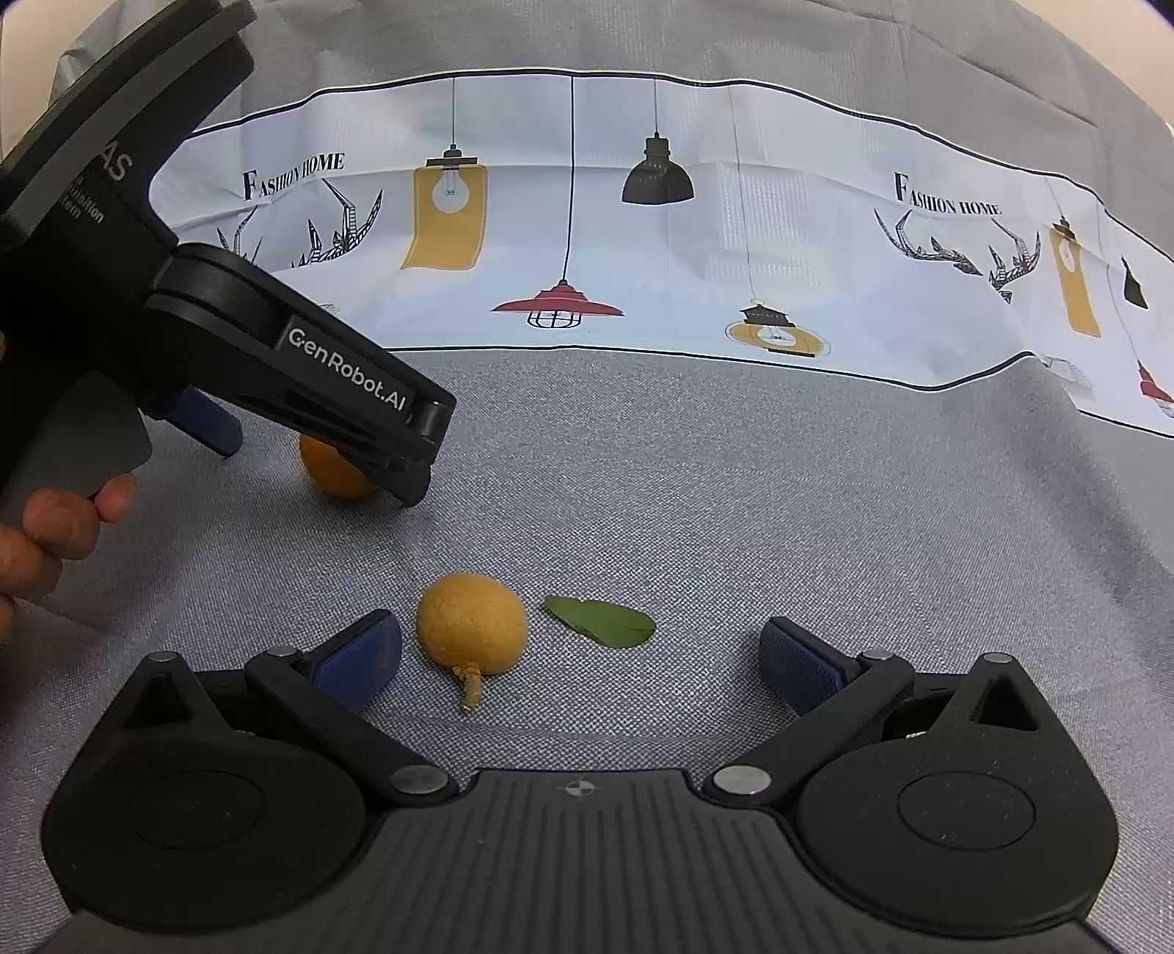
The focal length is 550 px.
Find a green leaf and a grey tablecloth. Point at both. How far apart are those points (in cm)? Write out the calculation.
Green leaf: pixel (600, 621), depth ≈ 15.2 cm
Grey tablecloth: pixel (734, 477), depth ≈ 20.6 cm
Gap across the image ≈ 6.8 cm
Depth gap = 20.6 - 15.2 = 5.4 cm
Distance = sqrt(gap across the image^2 + depth gap^2) = sqrt(6.8^2 + 5.4^2) = 8.7 cm
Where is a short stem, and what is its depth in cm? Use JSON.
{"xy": [472, 691], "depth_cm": 12.9}
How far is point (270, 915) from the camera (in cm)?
3.2
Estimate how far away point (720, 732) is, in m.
0.124
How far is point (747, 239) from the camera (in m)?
0.378
